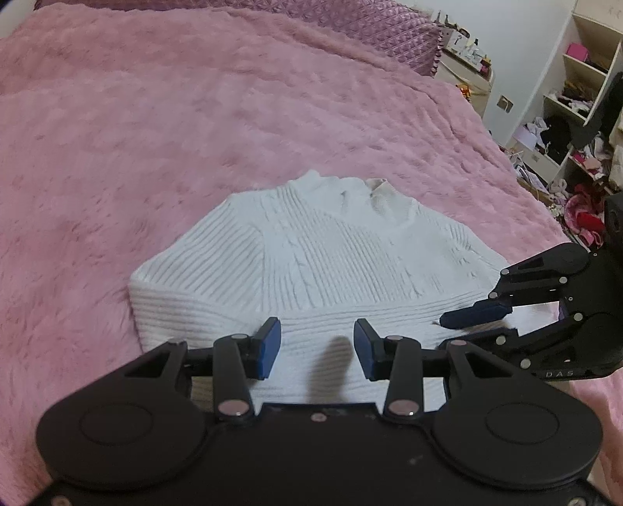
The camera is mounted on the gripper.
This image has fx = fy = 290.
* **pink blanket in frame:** 1
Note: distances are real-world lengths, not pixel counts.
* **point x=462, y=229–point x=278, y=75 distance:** 608 millimetres
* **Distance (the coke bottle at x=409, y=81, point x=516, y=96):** not in frame
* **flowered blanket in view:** 0
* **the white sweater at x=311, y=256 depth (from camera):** 229 millimetres
